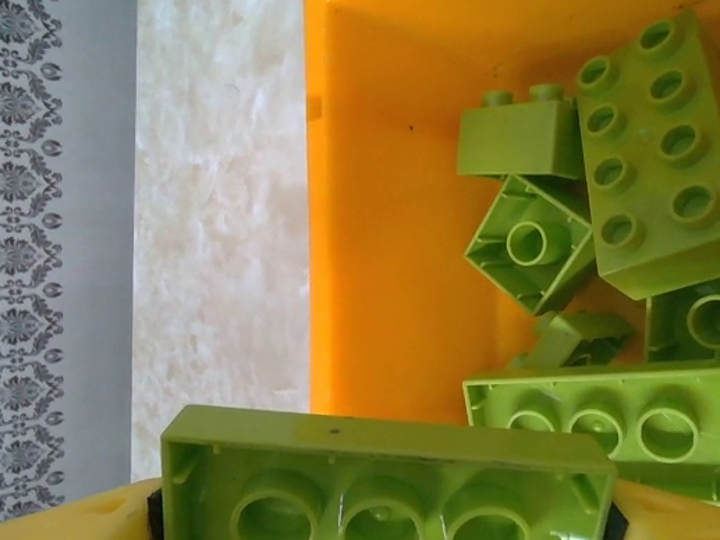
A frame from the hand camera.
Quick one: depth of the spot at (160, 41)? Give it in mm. The camera is 395 millimetres from the spot at (160, 41).
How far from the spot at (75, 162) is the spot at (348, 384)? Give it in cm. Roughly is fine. About 42 centimetres apart.
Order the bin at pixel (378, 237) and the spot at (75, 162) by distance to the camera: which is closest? The bin at pixel (378, 237) sits closer.
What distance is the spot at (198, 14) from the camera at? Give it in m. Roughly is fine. 0.35 metres.
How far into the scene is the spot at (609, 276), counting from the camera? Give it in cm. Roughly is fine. Around 13 centimetres.
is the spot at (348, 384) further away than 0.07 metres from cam Yes
